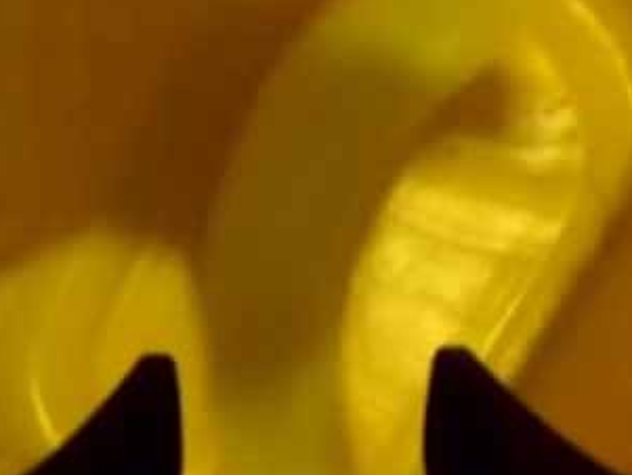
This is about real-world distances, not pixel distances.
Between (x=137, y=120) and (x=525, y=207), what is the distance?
9.8cm

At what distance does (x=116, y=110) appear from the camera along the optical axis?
18.8 cm

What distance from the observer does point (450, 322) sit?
202 millimetres

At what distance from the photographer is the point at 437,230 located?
7.75 inches

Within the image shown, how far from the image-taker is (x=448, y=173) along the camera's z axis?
0.20 m

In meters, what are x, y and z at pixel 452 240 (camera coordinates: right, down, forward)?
(0.033, 0.001, 0.198)

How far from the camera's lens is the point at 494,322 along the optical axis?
0.20 meters

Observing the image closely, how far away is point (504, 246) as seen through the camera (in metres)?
0.20

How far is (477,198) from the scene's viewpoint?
196 mm

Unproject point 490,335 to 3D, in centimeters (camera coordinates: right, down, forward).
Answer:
(4.5, 2.5, 20.6)

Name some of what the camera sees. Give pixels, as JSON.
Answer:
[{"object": "banana", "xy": [324, 244]}]

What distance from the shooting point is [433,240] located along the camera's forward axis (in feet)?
0.65
